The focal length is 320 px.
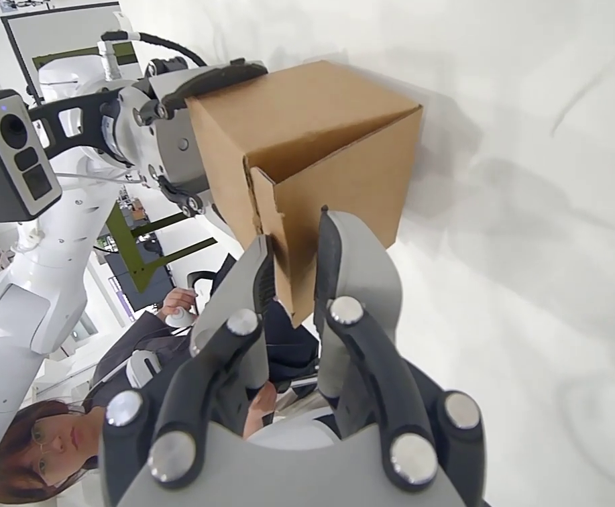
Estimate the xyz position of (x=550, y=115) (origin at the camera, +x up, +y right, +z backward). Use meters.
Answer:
(0.049, 0.086, -0.105)

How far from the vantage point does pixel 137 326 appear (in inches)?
38.96

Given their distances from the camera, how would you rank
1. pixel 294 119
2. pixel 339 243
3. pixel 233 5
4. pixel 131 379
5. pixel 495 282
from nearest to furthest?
pixel 339 243
pixel 294 119
pixel 495 282
pixel 233 5
pixel 131 379

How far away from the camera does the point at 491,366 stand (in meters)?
0.186

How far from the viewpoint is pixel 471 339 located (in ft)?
0.624

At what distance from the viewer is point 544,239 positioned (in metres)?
0.127

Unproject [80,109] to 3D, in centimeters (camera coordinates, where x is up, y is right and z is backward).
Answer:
(10.6, -16.7, -22.3)

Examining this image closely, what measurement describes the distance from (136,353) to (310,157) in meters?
0.896

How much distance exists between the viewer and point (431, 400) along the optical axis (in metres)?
0.074

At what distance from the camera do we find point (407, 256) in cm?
20.5

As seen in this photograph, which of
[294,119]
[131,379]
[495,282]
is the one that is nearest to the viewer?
[294,119]

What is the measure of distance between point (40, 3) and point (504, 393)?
6.767 m

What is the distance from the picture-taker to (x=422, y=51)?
13.3 cm

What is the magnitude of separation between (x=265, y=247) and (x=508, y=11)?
0.120 meters

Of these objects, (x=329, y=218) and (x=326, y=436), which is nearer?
(x=329, y=218)

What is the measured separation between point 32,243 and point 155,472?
15.22 inches

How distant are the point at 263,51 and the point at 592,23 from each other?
209 mm

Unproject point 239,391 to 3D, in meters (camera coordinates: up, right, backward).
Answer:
(-0.034, -0.017, -0.082)

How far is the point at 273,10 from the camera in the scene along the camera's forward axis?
20.1cm

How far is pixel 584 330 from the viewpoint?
0.423 feet

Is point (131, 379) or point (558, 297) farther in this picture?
point (131, 379)

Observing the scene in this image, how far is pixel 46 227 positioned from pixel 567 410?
44.8 centimetres

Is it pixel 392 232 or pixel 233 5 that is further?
pixel 233 5
